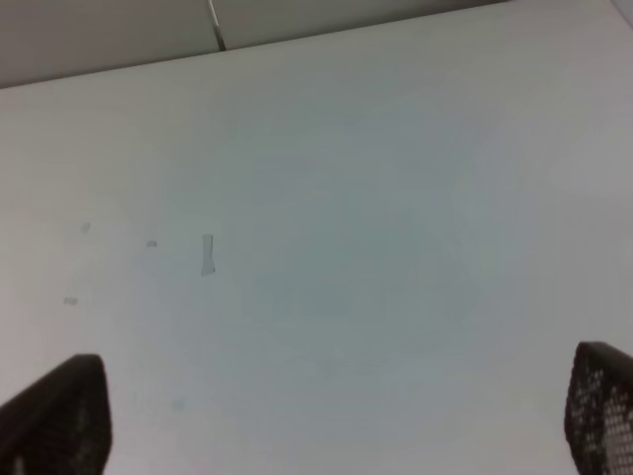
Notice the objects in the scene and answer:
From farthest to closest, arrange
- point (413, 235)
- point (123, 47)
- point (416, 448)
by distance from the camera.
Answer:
point (123, 47) > point (413, 235) > point (416, 448)

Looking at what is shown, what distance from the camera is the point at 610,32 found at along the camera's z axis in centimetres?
56.4

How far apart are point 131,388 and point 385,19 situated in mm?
448

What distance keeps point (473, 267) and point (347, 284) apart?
0.293 feet

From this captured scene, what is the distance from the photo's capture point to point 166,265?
0.46m

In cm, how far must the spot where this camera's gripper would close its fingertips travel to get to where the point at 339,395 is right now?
26.5

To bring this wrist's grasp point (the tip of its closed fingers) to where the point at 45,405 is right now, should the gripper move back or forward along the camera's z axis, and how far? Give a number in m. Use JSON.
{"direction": "back", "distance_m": 0.025}

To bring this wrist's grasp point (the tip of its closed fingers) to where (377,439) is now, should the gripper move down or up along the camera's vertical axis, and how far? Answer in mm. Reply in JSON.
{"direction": "down", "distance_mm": 87}

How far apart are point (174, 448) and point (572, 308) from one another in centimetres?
26.8

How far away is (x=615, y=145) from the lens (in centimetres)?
47.4

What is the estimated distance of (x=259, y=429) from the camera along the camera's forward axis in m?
0.37

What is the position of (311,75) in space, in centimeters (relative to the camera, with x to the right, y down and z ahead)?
(-0.4, -16.4, 59.2)

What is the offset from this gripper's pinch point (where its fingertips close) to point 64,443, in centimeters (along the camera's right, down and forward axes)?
(-4.6, 0.3, -2.0)

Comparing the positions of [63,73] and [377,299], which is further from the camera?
[63,73]

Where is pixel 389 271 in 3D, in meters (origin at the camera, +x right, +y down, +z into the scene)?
(0.054, 0.022, 0.431)

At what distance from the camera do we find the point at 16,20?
1.951ft

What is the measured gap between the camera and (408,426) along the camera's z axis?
0.36m

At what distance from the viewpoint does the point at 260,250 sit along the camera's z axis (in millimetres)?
461

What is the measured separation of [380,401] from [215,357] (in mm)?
116

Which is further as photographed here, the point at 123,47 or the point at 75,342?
the point at 123,47

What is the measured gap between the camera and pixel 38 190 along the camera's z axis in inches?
21.38

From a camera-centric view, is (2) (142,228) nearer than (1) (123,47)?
Yes

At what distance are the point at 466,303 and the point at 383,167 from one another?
0.480ft

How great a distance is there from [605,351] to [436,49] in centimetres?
52.4

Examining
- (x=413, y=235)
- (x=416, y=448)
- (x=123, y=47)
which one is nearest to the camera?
(x=416, y=448)

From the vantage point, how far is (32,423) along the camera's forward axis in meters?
0.09

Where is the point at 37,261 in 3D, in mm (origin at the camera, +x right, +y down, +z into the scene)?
(-225, 17, 489)
